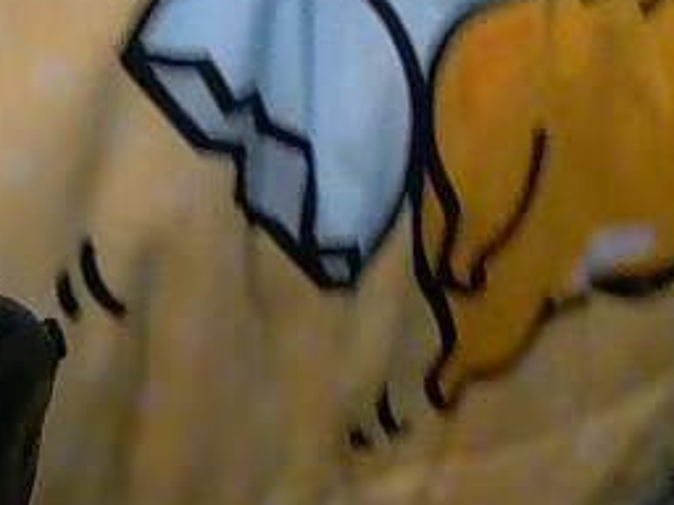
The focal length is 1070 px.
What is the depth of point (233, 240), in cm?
32.0
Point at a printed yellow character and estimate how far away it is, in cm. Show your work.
Pixel: (591, 98)
Opposite edges: (480, 12), (641, 283)
Size in pixels = sqrt((641 - 480)**2 + (283 - 12)**2) = 315 px
True size ~ 11.3 cm
Distance = focal length * true size / size in pixels = 1070 * 11.3 / 315 = 38.4 cm
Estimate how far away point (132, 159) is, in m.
0.307
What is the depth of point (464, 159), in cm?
34.6
